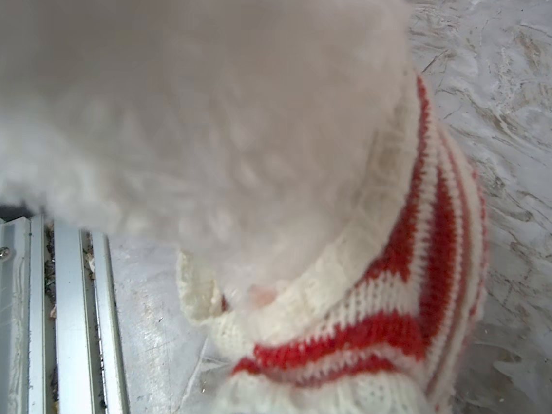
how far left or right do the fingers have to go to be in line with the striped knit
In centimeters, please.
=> right: 0.9 cm
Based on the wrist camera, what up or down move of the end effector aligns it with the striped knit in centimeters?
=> up: 2.7 cm
